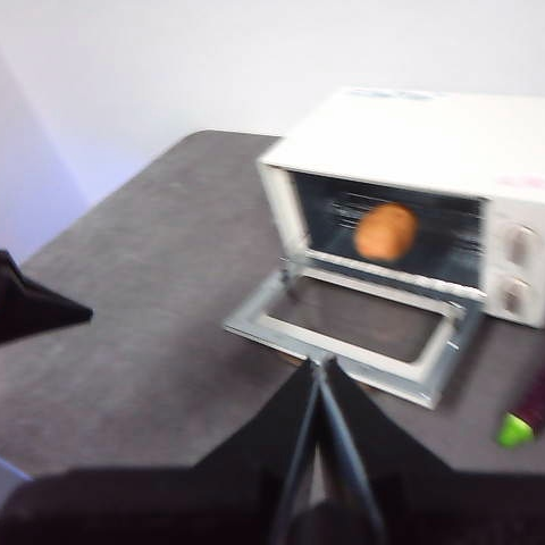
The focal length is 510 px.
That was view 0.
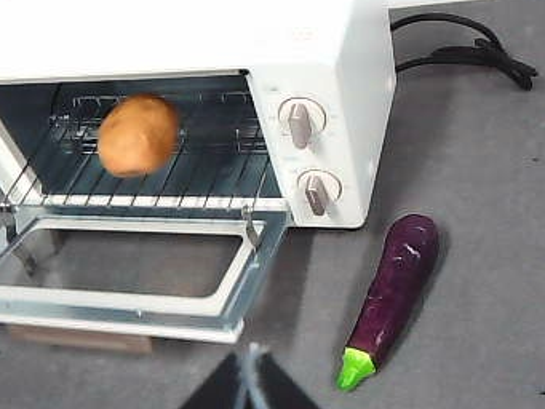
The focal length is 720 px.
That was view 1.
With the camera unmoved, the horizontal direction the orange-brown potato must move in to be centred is right.
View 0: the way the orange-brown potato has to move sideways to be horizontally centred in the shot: left.
